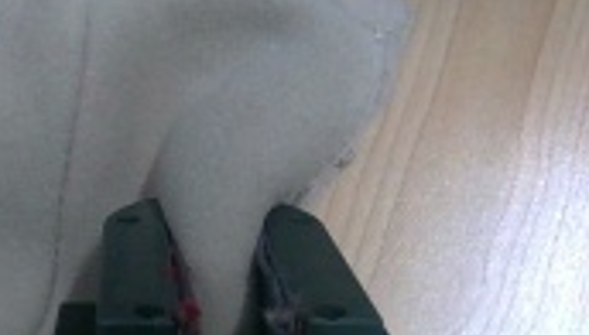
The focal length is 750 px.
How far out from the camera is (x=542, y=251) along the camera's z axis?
0.557 feet

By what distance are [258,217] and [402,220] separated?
0.234 ft

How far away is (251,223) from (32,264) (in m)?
0.06

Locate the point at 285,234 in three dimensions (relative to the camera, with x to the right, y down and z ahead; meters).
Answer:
(-0.001, 0.009, 0.099)

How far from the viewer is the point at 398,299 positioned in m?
0.16

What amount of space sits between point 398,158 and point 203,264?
89 millimetres

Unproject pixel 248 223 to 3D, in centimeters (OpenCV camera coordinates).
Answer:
(-0.7, 0.8, 10.3)

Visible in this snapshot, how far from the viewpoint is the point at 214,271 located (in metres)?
0.10

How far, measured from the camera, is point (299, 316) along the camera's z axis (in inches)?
3.07

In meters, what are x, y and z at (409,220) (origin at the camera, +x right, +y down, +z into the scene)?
(0.024, 0.012, 0.171)

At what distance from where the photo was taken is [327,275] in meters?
0.09

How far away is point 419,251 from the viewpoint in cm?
16.8

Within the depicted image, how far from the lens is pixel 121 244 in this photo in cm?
9.3

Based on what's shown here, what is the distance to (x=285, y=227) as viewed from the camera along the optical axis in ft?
0.33

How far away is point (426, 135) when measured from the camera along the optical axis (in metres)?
0.18
